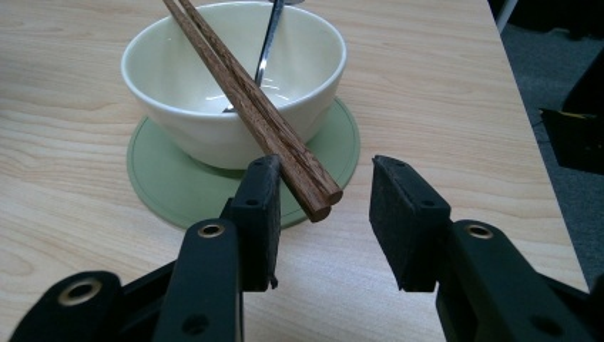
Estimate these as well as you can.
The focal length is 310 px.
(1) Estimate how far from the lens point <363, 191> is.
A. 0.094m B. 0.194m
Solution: B.
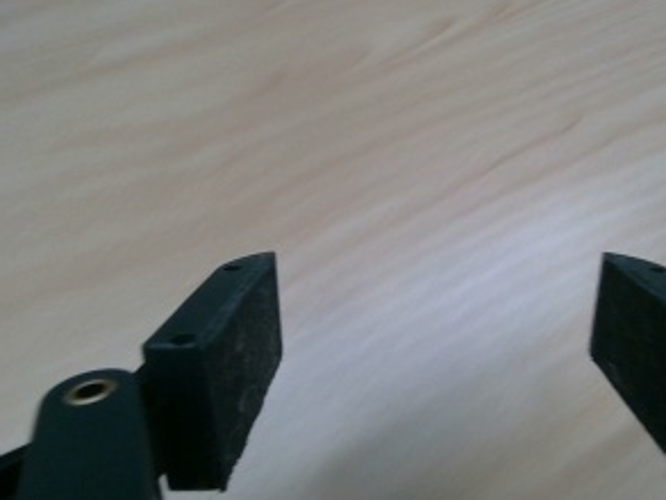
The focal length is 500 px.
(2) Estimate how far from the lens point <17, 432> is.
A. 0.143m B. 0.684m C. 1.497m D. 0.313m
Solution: A.
